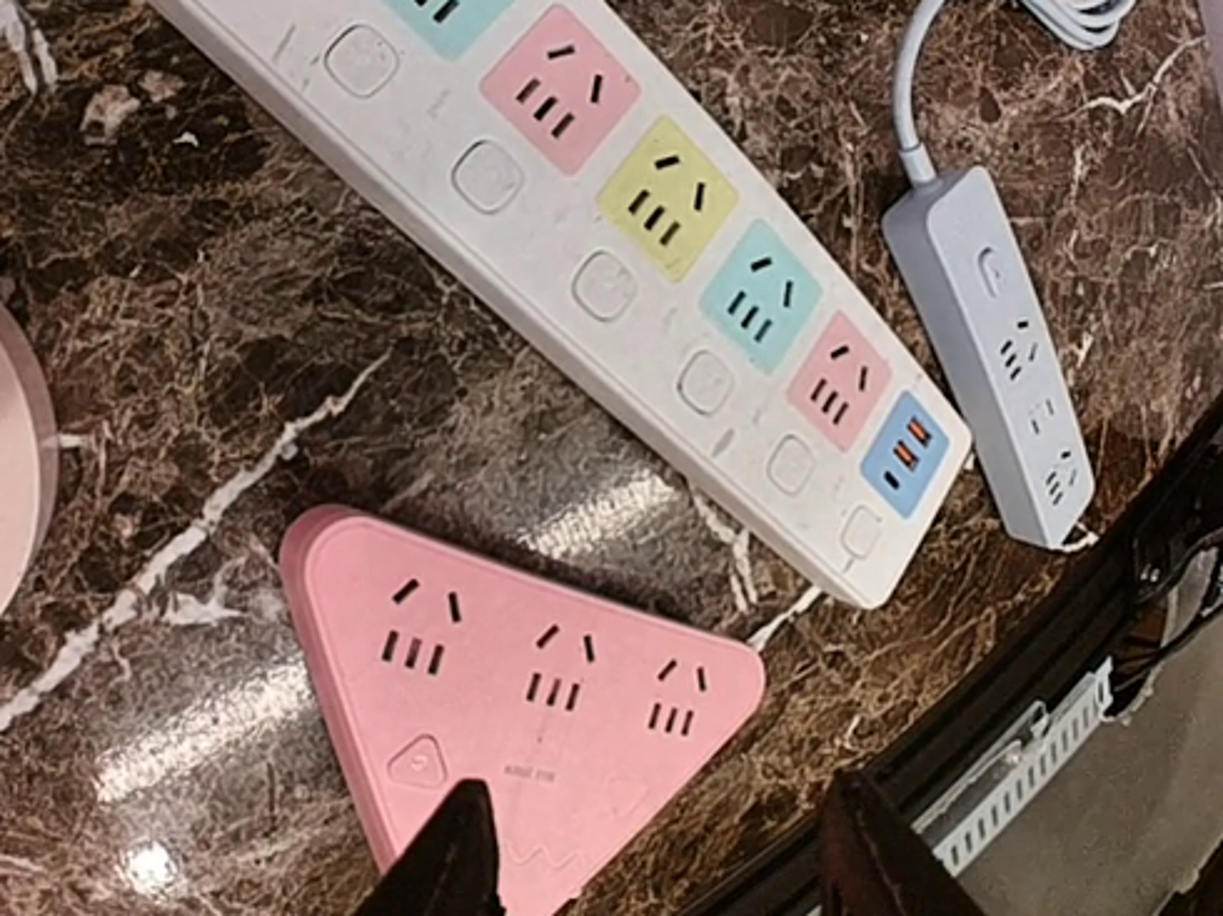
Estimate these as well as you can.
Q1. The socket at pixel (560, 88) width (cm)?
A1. About 3.4 cm.

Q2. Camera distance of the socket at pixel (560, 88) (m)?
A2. About 0.209 m.

